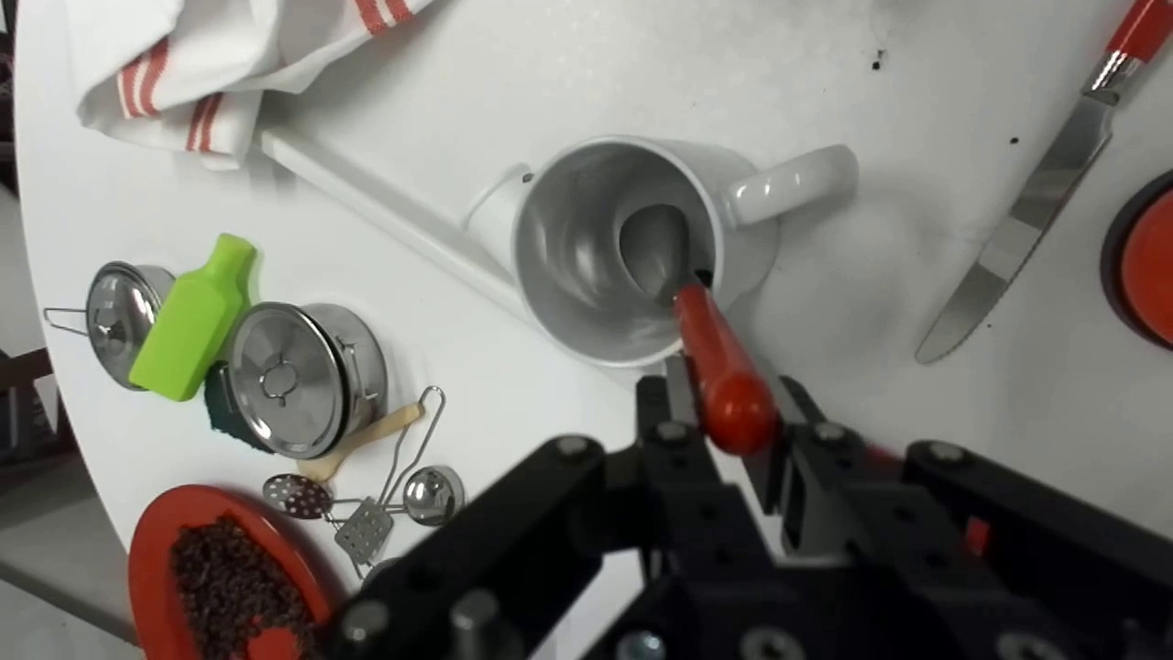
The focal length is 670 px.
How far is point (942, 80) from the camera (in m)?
0.266
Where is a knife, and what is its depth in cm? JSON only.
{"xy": [1146, 26], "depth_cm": 22.5}
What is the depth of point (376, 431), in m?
0.437
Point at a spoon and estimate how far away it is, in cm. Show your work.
Location: (433, 491)
Edge pixels: (403, 496), (464, 496)
Apparent size = 464 − 403 = 61 px
Physical size ≈ 3.7 cm
Distance = focal length × physical size / apparent size = 670 × 3.7 / 61 = 40.6 cm
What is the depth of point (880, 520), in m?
0.097
